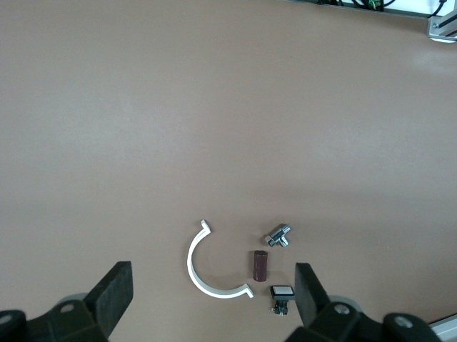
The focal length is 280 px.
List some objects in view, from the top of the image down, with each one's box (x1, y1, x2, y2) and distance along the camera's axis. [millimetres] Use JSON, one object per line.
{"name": "white curved plastic handle", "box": [187, 219, 253, 299], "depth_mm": 607}
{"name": "dark brown cylinder", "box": [253, 250, 268, 281], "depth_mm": 595}

